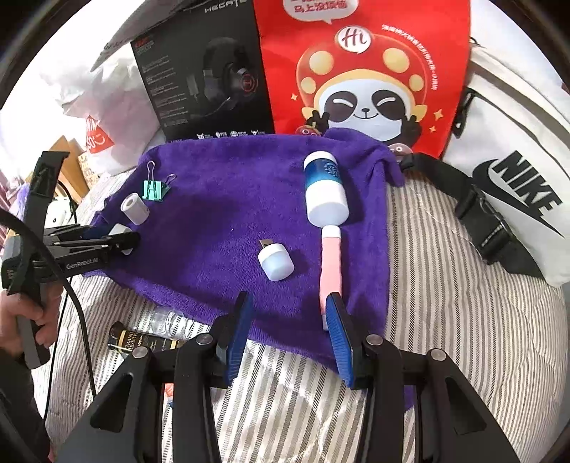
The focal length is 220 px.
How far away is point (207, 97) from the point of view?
247 mm

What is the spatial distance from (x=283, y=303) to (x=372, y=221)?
9.7cm

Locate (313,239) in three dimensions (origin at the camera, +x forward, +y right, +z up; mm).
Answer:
(194, 21, 2)

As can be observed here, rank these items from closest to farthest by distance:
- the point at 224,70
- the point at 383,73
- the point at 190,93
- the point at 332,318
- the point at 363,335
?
the point at 363,335 → the point at 332,318 → the point at 383,73 → the point at 224,70 → the point at 190,93

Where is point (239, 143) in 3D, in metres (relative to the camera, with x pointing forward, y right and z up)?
(0.253, -0.063, 0.125)

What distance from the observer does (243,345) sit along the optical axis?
8.8 centimetres

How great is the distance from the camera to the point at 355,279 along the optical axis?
16.5 cm

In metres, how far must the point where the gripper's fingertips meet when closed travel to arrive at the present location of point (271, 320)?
0.039

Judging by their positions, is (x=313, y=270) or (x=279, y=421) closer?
(x=279, y=421)

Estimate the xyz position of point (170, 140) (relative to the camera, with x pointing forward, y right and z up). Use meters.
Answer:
(0.325, -0.216, 0.183)

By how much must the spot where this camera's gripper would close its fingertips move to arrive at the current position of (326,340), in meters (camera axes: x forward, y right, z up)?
(0.012, 0.025, -0.032)

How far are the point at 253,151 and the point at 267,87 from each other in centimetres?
8.5

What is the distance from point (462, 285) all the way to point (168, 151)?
41.1cm

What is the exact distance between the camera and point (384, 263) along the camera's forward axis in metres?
0.141

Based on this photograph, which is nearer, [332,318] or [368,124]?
[332,318]

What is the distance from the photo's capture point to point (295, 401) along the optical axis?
125 millimetres

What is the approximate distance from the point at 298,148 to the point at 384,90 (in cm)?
12.2

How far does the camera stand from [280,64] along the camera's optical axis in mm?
186

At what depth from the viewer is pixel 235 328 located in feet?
0.277

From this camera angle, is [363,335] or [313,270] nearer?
[363,335]

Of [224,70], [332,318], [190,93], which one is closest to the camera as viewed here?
[332,318]

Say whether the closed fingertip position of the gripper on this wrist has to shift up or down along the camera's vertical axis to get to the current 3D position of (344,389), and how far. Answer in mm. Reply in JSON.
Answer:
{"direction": "down", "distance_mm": 67}

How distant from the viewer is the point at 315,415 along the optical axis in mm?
117

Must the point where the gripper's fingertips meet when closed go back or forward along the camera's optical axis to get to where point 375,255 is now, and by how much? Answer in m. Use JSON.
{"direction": "forward", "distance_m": 0.020}

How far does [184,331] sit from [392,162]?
257mm

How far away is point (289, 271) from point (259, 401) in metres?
0.104

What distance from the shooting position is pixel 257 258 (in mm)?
190
